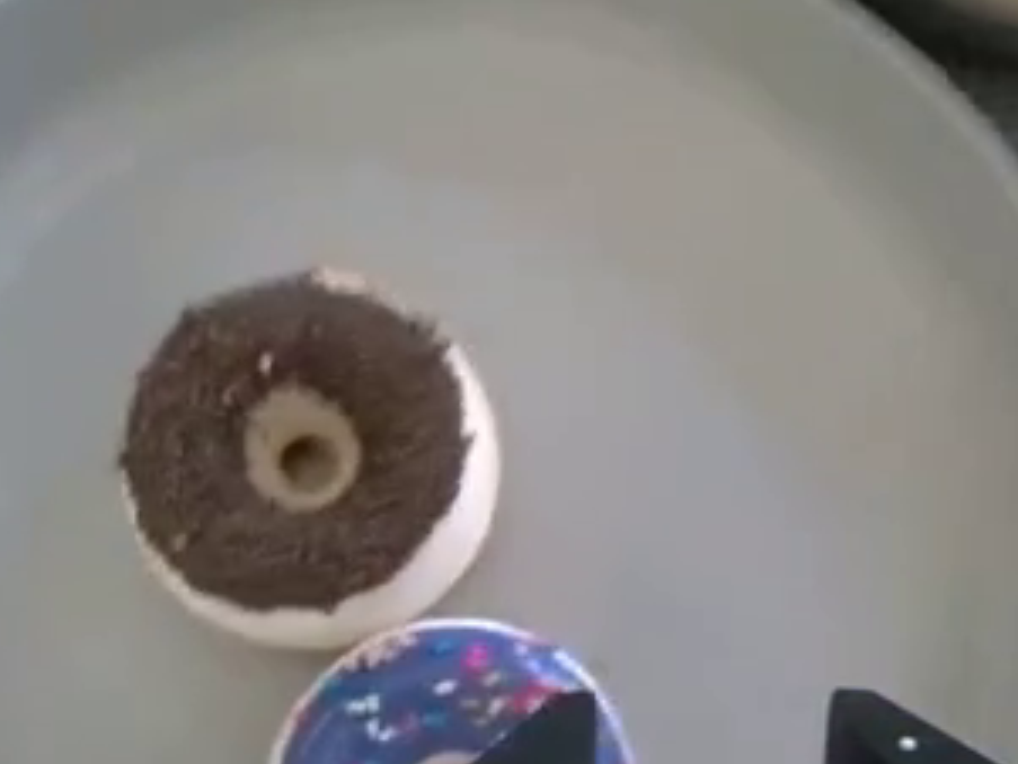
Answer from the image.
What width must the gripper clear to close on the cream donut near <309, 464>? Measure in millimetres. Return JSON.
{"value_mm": 48}

